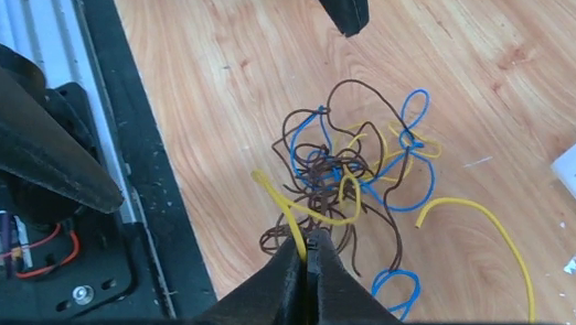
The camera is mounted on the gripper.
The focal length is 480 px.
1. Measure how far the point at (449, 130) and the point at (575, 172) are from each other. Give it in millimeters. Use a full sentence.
The segment joining the point at (449, 130) and the point at (575, 172) has a length of 95 millimetres.
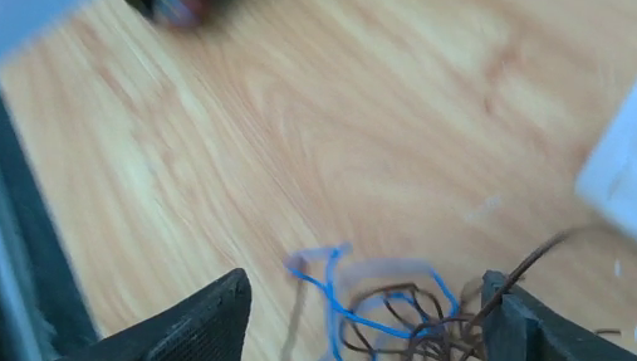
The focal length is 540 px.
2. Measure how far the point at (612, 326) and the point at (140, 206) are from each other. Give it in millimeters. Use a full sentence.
The segment joining the point at (612, 326) and the point at (140, 206) has a length of 284 millimetres.
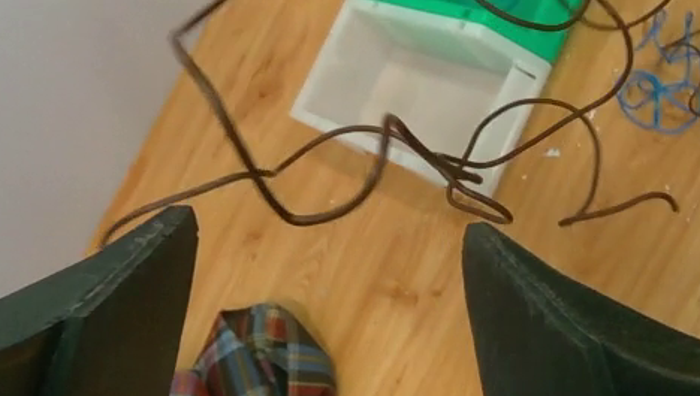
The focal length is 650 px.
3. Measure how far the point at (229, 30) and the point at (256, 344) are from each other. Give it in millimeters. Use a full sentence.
The segment joining the point at (229, 30) and the point at (256, 344) has a length of 383 millimetres.
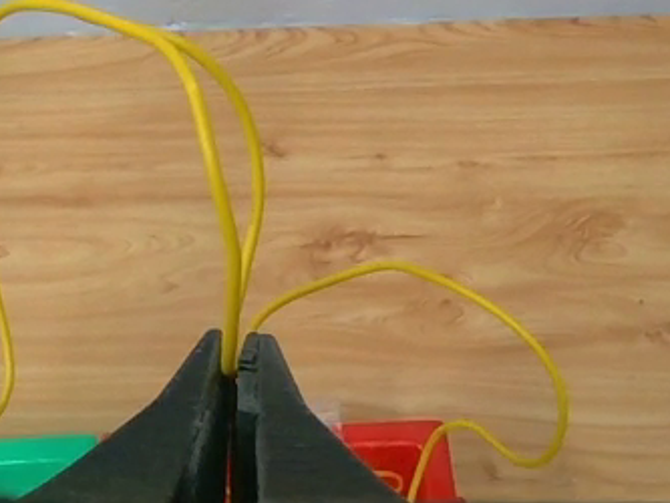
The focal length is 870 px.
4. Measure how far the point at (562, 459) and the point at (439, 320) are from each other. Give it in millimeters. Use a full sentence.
The segment joining the point at (562, 459) and the point at (439, 320) has a length of 80 millimetres.
